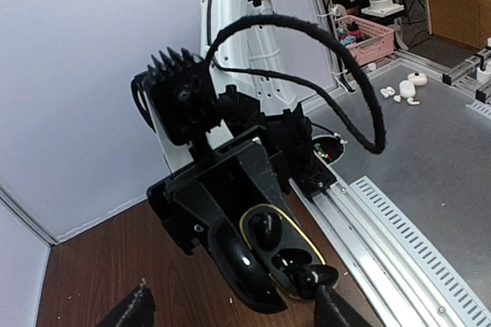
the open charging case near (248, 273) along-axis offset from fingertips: 1.4 cm
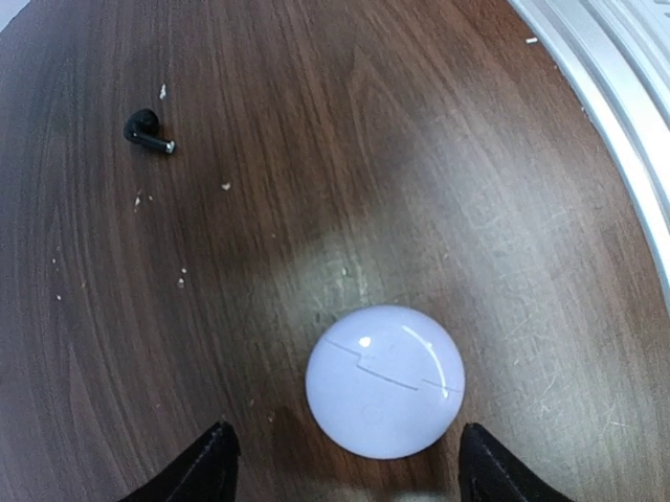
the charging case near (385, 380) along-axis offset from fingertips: 1.3 cm
